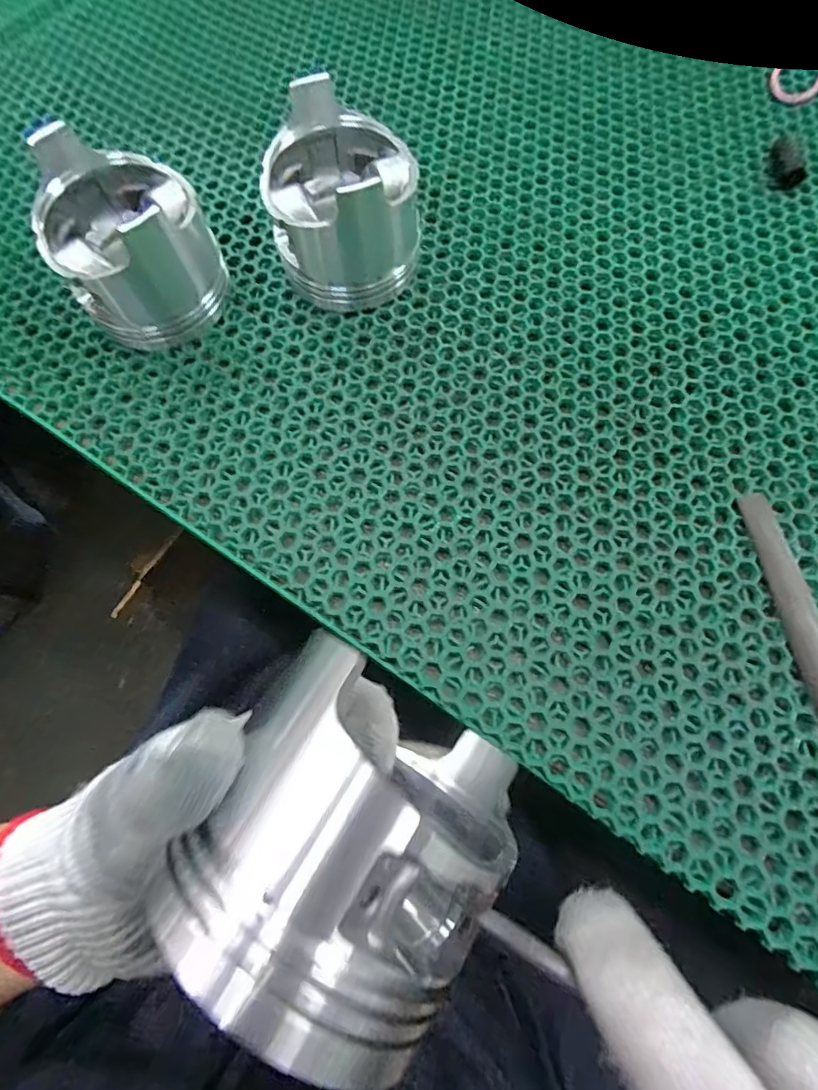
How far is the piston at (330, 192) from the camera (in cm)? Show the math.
Endpoints: (326, 72), (334, 311)
Actual span ≈ 13.9 cm
Apparent span = √((334 − 326)² + (311 − 72)²) = 239 px
Focal length ≈ 520 px
Distance from the camera = focal length × actual span ÷ apparent span = 520 × 13.9 ÷ 239 = 30.2 cm
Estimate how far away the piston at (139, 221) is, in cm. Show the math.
Endpoints: (36, 129), (204, 330)
Actual span ≈ 15.0 cm
Apparent span = √((204 − 36)² + (330 − 129)²) = 262 px
Distance from the camera = focal length × actual span ÷ apparent span = 520 × 15.0 ÷ 262 = 29.8 cm
